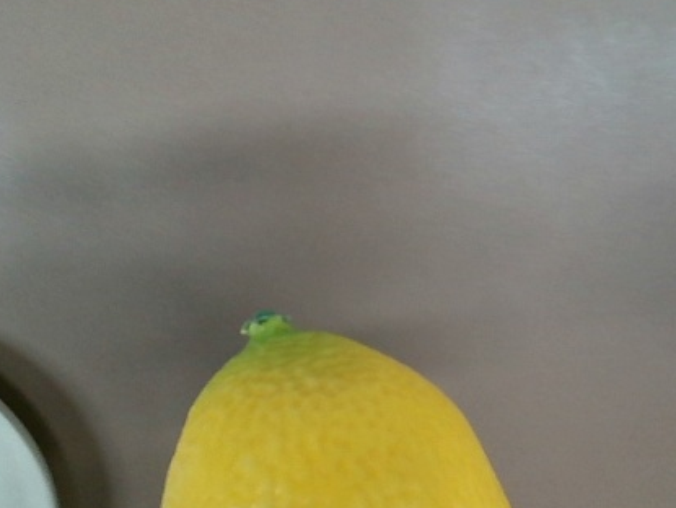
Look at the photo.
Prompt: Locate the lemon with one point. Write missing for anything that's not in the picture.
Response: (341, 500)

